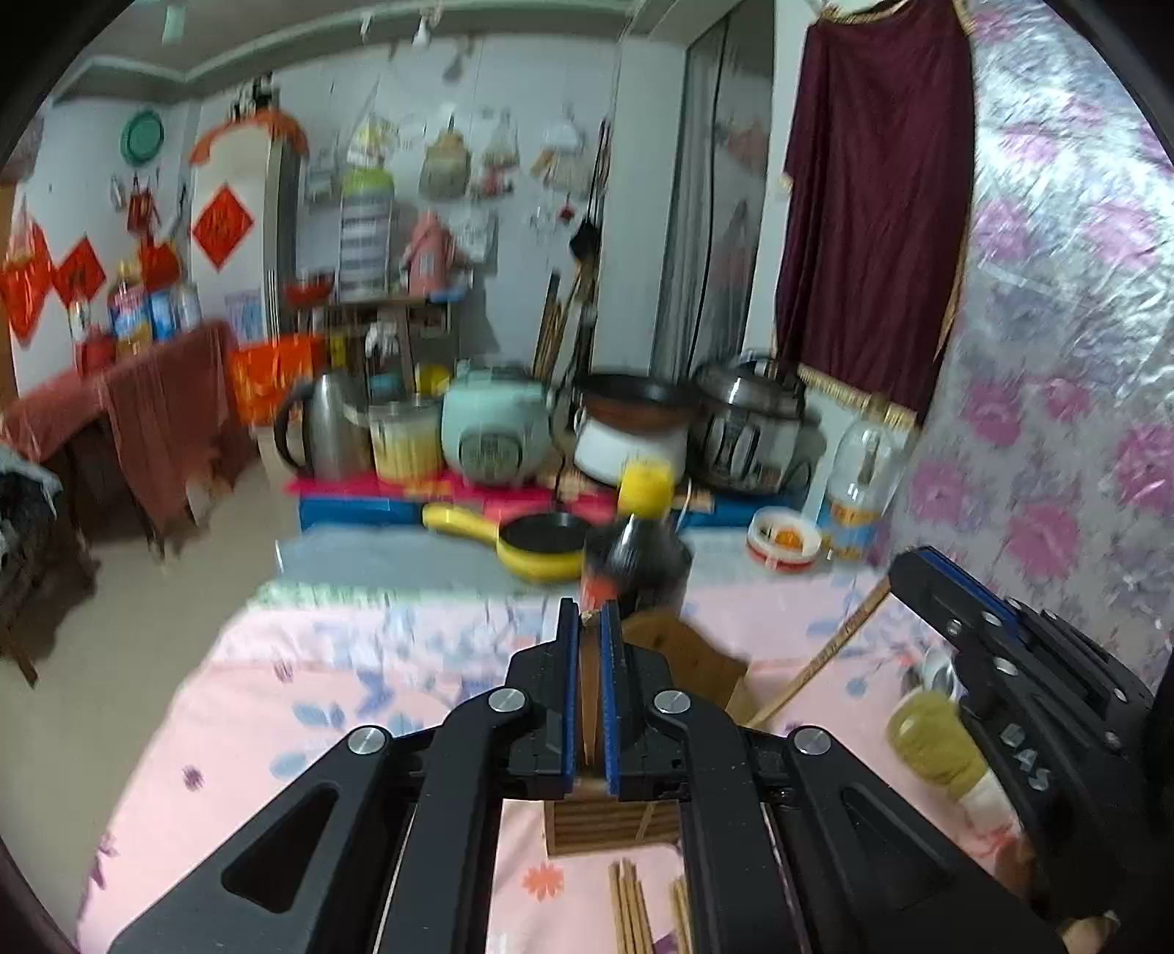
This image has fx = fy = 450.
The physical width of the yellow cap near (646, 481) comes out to 3.4 centimetres.
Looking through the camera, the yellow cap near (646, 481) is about 27.5 centimetres away.
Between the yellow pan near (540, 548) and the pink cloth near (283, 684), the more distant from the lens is the yellow pan.
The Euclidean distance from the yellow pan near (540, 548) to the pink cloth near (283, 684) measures 38.5 centimetres.
